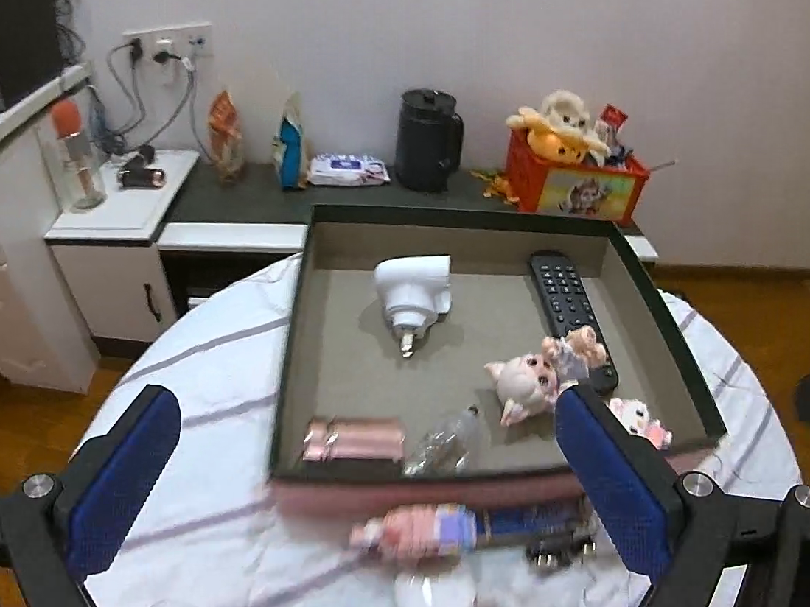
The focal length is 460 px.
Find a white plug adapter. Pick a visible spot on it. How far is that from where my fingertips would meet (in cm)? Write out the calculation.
Where the fingertips would meet: pixel (362, 376), depth ≈ 13.1 cm
White plug adapter: pixel (412, 293), depth ≈ 32.1 cm
Forward = object depth − fingertip depth = 32.1 − 13.1 = 19.0 cm
Right of the fingertips ≈ 3.5 cm
Down from the fingertips ≈ -0.9 cm
Straight-line distance = √(forward² + right² + down²) = √(19.0² + 3.5² + (-0.9)²) = 19.3 cm
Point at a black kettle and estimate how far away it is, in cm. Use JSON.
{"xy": [428, 142], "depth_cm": 102.3}
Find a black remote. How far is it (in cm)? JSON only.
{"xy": [567, 300], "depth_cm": 35.1}
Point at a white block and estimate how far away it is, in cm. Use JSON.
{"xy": [434, 602], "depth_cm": 18.0}
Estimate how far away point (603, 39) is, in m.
0.979
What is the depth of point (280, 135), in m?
1.008
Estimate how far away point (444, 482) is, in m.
0.204
